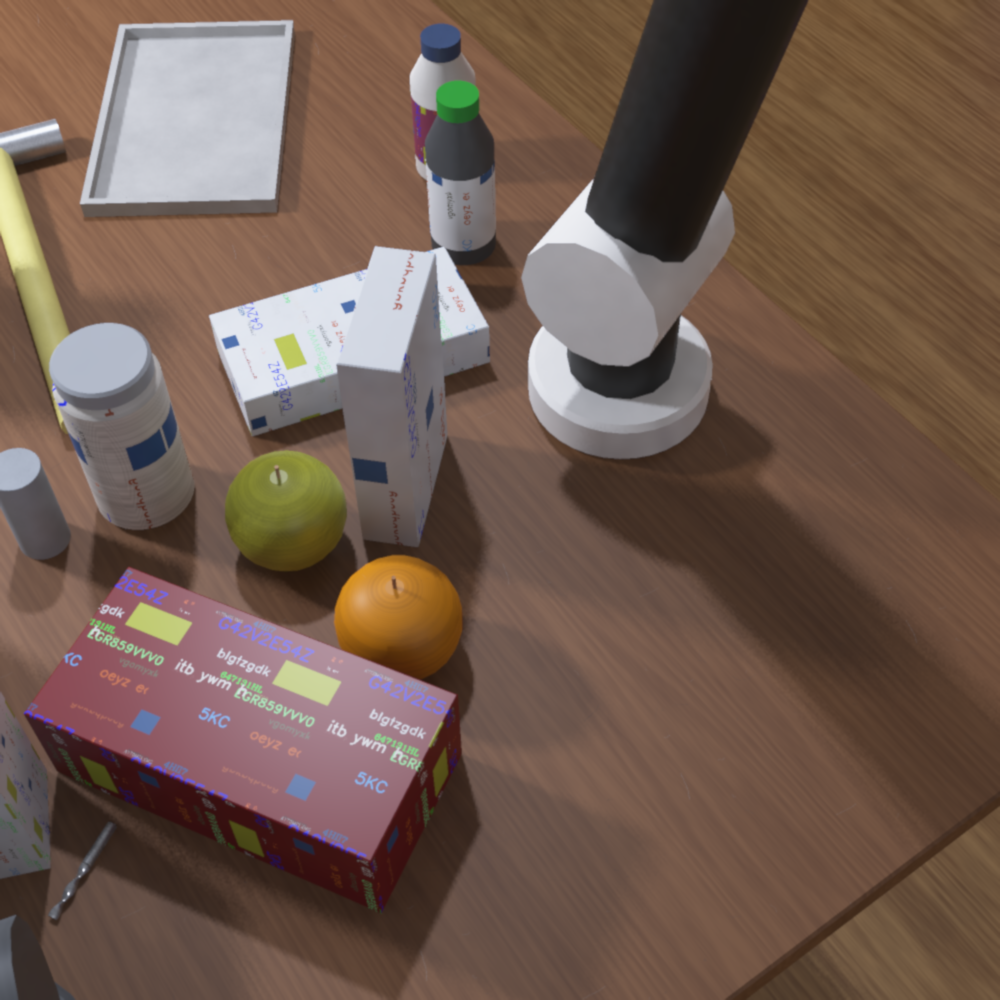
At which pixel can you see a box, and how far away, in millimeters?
[251, 735], 779 millimeters

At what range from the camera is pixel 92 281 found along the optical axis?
3.569 feet

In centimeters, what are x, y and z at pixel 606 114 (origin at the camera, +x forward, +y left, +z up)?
(244.7, -18.1, 65.5)

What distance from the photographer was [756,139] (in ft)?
7.889

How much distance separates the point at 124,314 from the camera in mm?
1067

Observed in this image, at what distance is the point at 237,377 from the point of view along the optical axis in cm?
97.8

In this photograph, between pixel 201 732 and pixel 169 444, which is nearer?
pixel 201 732

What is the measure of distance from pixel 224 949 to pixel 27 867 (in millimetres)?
122

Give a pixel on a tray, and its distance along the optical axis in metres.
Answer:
(192,120), 1.194 metres

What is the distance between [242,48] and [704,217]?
581 millimetres

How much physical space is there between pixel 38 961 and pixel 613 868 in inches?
12.12

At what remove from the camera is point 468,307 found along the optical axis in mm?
1015

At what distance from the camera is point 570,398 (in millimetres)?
968

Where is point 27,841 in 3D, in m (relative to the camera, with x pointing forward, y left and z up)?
(0.779, 0.256, -0.185)

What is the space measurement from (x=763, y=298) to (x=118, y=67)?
0.586 m

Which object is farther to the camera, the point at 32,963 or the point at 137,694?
the point at 137,694

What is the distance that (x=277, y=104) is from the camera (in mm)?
1189

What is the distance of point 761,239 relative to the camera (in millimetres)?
2262

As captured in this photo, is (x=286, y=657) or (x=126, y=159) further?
(x=126, y=159)
